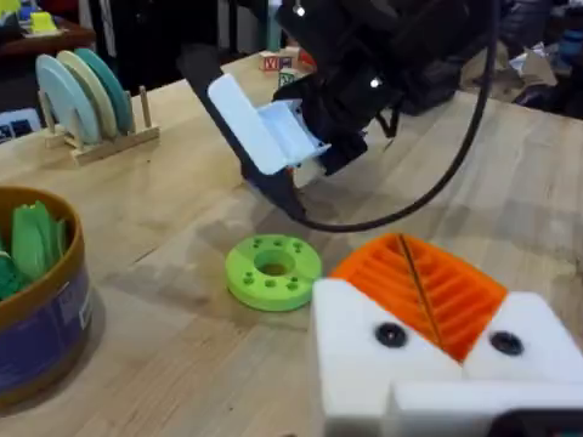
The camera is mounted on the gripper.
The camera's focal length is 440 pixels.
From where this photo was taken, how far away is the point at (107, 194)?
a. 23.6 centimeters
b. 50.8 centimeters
b
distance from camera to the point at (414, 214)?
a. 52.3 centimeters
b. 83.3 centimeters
a
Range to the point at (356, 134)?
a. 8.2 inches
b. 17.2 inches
b
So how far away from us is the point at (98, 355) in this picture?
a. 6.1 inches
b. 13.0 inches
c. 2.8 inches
b
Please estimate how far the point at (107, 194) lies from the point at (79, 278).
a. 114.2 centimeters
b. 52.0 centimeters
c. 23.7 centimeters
c
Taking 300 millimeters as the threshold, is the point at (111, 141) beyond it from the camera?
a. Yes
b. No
a
